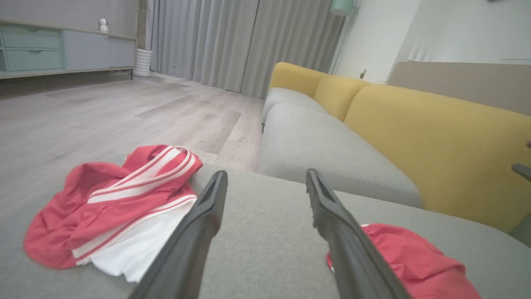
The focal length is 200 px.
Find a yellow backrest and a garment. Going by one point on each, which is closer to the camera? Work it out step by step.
Yellow backrest: pixel (450, 139), depth ≈ 70.6 cm
Garment: pixel (105, 223), depth ≈ 21.6 cm
Depths: 21.6 < 70.6
Closer to the camera: garment
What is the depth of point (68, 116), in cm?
127.3
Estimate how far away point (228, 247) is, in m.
0.258
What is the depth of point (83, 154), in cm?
96.0
